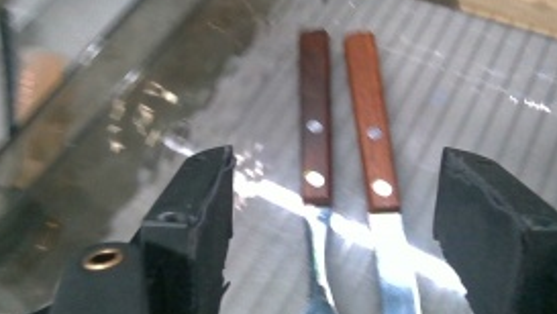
If I'm looking through this camera, how far away is pixel (411, 88), in inches? Return JSON. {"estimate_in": 8.7}
Is the brown wooden handle at (374, 208) less than 4.8 inches out from the lens? Return JSON. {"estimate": false}
Straight-line distance, the brown wooden handle at (374, 208) to pixel (490, 107), in inches? Return JSON. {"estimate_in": 3.1}
